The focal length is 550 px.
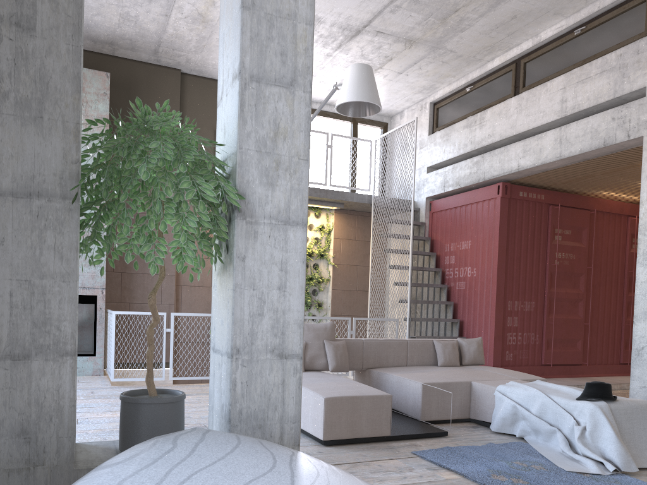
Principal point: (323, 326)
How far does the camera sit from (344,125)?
11052mm

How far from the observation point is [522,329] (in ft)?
29.4

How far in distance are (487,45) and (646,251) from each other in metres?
4.03

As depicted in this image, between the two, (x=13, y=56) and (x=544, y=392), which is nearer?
(x=13, y=56)

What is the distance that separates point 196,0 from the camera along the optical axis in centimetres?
727

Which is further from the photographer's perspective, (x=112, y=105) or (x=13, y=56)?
(x=112, y=105)

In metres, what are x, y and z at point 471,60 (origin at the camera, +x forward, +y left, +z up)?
(8.75, -2.33, 4.19)

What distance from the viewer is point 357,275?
1109cm

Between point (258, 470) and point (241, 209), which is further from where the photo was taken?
point (241, 209)

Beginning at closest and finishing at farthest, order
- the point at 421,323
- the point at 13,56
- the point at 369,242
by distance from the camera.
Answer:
1. the point at 13,56
2. the point at 421,323
3. the point at 369,242

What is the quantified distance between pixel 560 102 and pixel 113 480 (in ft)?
25.2

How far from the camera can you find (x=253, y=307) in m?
2.94

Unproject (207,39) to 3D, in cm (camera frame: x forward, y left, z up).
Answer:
(834, 175, 432)

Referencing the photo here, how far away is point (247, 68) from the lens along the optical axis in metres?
2.87

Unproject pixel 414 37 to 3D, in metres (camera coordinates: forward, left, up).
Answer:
(8.06, -1.33, 4.20)

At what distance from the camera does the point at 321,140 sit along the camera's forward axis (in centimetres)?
1087

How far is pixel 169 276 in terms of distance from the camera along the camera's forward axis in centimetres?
952

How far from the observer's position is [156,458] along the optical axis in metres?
2.03

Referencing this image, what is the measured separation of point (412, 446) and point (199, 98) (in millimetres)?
7656

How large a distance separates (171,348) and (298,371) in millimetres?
4999

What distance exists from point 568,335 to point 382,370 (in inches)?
178

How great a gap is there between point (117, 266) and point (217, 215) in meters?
6.95

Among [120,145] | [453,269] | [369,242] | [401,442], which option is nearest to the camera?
[120,145]
